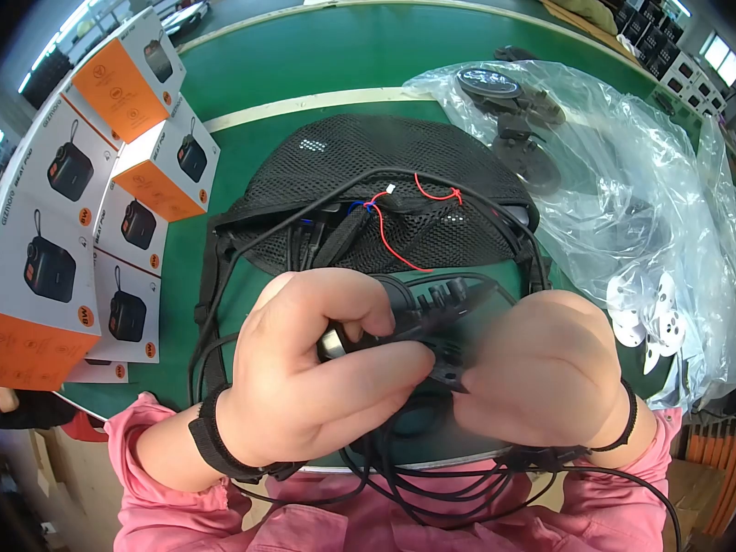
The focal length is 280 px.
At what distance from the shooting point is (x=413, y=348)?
9.8 cm

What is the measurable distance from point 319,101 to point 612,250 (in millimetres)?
390

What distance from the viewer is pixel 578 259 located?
8.85 inches

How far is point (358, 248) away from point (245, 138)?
24.3 centimetres

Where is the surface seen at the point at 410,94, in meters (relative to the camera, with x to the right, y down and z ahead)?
(0.053, -0.233, 0.307)

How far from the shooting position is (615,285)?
22.4cm

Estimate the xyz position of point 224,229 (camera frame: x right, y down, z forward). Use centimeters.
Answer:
(-14.2, -4.6, 25.2)

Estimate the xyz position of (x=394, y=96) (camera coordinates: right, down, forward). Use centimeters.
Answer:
(3.1, -23.0, 30.8)

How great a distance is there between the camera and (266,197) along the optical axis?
0.206 m

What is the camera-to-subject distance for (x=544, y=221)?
24.5cm

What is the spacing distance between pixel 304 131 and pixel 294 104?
12.7 cm

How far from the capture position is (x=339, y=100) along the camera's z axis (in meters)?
0.310

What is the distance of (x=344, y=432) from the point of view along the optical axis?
10.8 centimetres

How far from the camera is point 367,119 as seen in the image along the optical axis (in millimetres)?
239

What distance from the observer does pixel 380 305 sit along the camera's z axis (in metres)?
0.100
